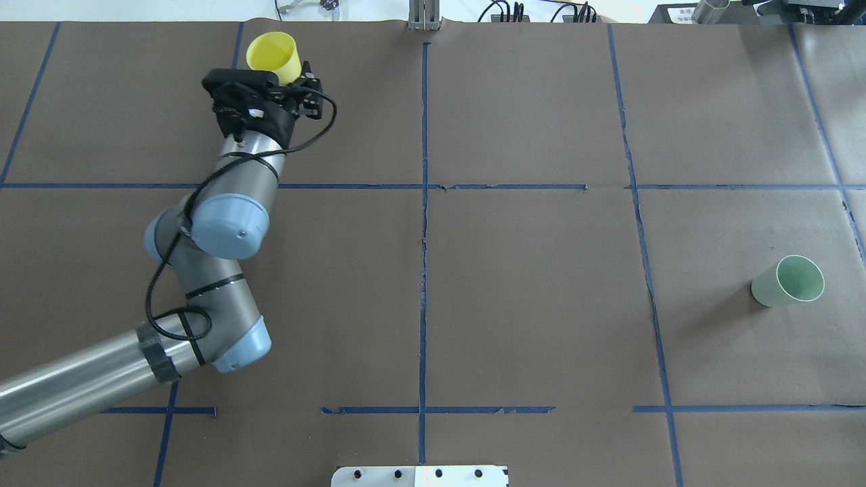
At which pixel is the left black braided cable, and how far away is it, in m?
(180, 232), 0.577 m
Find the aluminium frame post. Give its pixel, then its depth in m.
(423, 15), 0.992 m
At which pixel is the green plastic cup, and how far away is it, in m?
(794, 279), 0.804 m
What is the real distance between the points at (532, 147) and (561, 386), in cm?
45.3
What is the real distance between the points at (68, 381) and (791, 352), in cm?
103.5
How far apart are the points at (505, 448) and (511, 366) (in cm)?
12.6
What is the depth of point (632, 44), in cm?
102.2
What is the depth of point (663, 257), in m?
0.85
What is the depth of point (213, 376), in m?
0.77
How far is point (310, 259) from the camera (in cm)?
84.6
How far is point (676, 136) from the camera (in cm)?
93.8
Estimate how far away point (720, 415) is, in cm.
76.0
